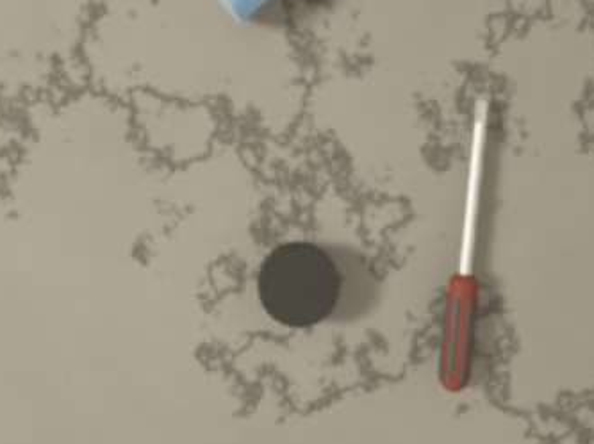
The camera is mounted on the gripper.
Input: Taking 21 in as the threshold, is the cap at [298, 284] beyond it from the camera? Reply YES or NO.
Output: NO
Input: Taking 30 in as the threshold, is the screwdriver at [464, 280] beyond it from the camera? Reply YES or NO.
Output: NO
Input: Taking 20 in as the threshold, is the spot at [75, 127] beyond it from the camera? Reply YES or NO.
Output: NO
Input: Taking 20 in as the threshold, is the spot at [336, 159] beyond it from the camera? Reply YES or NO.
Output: NO
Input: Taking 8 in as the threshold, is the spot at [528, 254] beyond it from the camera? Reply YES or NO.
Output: YES
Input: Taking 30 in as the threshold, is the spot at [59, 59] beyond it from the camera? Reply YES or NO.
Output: NO
